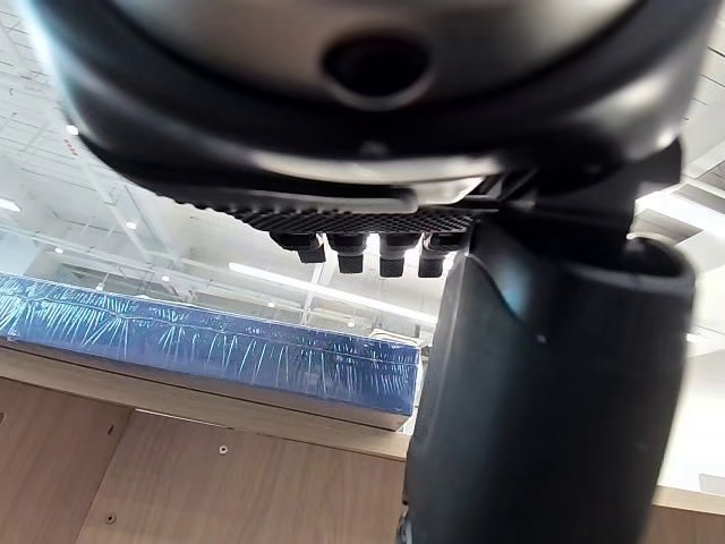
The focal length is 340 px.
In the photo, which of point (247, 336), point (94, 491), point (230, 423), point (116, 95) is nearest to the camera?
point (116, 95)

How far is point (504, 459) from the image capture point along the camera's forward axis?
0.159ft

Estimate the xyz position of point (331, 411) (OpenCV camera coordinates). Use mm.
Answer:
(-27, 69, 197)

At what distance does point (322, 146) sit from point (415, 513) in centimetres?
6.6

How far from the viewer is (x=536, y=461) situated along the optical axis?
0.05 meters

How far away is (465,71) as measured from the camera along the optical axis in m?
0.04

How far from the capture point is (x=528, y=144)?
4.2cm

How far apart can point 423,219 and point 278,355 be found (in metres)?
0.13

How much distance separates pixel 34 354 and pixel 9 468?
0.495 ft

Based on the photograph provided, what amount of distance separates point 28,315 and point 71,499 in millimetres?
302

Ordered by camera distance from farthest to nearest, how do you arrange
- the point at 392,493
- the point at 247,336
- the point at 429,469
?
the point at 392,493
the point at 247,336
the point at 429,469

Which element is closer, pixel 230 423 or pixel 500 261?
pixel 500 261

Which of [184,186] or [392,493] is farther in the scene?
[392,493]

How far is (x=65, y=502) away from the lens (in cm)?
34.9

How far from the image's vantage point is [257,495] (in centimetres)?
45.9

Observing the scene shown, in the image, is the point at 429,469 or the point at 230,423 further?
the point at 230,423

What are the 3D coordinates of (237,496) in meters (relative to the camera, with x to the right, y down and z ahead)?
(-0.185, 0.270, 0.451)

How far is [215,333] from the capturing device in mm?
183

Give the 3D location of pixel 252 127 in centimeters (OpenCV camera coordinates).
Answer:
(-1.6, -2.1, 4.3)

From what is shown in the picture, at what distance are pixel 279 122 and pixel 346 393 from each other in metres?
0.15

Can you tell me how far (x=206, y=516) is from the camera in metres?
0.44

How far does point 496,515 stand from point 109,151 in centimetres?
7.4

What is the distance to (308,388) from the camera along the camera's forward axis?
0.559ft
